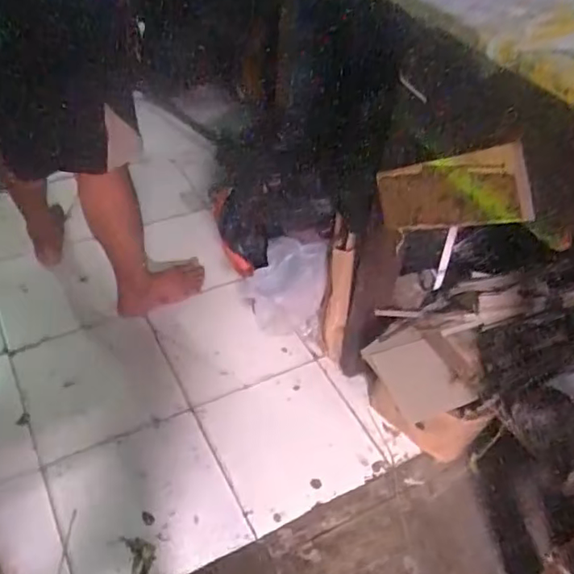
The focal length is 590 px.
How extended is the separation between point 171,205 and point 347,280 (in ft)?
2.44

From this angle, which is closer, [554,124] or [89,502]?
[554,124]

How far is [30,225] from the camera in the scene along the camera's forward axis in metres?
1.54

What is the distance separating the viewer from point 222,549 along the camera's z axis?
1.01m

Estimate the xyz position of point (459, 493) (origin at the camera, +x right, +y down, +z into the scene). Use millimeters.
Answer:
(328, 394, 1120)

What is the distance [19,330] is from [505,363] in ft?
3.39

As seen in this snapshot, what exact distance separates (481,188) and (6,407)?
1003mm

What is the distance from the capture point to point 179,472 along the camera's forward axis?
3.579 ft

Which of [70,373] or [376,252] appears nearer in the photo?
[376,252]

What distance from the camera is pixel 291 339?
1.30m

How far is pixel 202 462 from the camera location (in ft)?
3.65

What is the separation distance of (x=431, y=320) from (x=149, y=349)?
1.986 feet

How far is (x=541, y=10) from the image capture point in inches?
25.04

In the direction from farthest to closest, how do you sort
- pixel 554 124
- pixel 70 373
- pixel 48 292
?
pixel 48 292 > pixel 70 373 > pixel 554 124

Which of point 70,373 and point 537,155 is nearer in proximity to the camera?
point 537,155

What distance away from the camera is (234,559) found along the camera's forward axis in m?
1.00

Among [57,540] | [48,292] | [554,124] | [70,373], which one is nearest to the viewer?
[554,124]

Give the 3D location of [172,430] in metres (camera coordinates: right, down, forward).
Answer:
(-0.223, 0.280, 1.152)

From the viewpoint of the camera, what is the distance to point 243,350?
4.210 ft

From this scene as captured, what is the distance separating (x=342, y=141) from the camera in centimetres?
119.7

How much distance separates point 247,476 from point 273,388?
0.21m

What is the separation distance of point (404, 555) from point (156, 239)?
97.0 centimetres

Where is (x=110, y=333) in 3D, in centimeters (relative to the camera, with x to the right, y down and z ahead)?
(-39.4, 10.4, 131.5)
